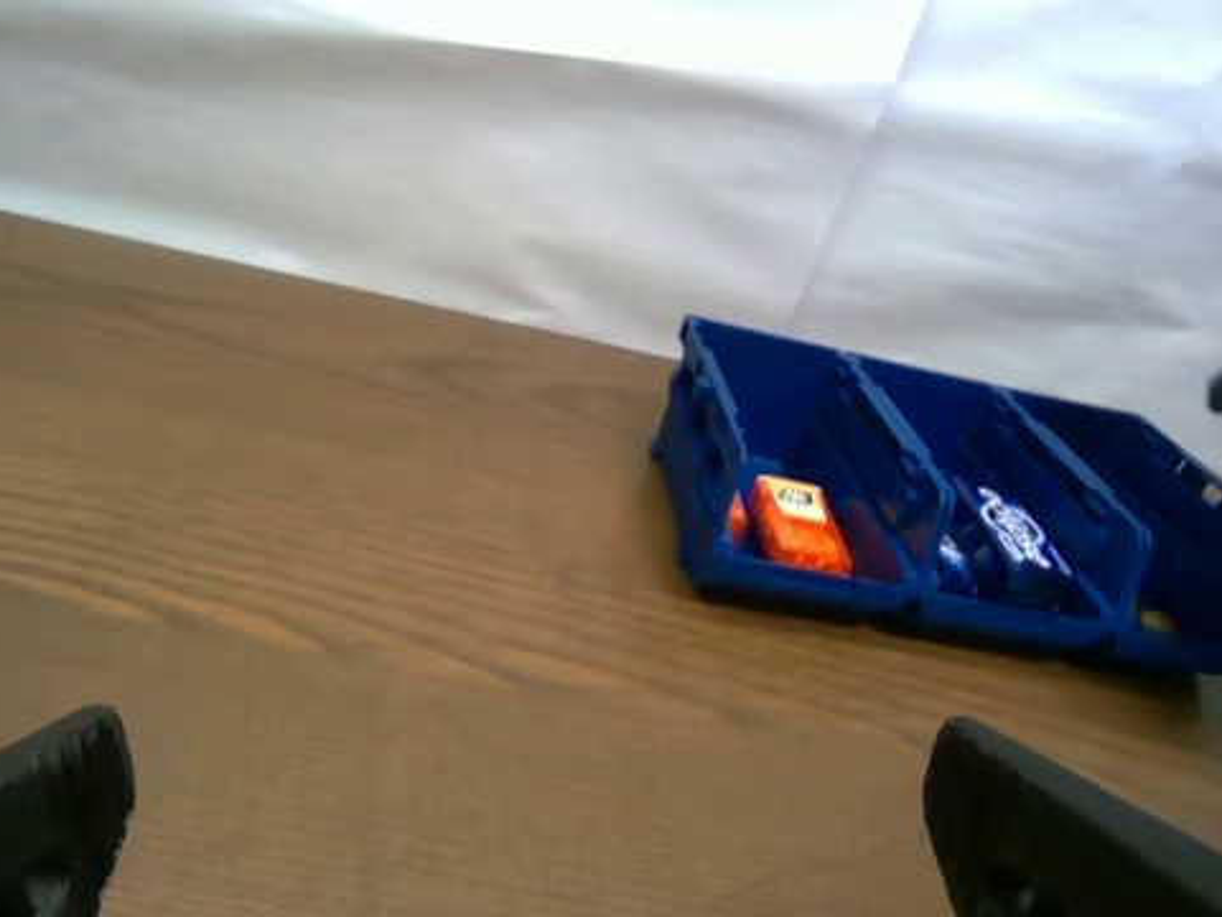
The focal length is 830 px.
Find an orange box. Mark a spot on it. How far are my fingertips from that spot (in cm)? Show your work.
Where the fingertips would meet: at (513, 766), depth ~ 9.6 cm
Orange box: at (798, 533), depth ~ 39.8 cm
Ahead = object depth - fingertip depth = 39.8 - 9.6 = 30.2 cm
Right of the fingertips ~ 13.8 cm
Down from the fingertips ~ -0.1 cm
Straight-line distance = sqrt(ahead**2 + right**2 + down**2) = sqrt(30.2**2 + 13.8**2 + (-0.1)**2) = 33.2 cm
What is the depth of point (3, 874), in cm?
7.9
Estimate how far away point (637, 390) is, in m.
0.573
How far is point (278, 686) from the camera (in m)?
0.300
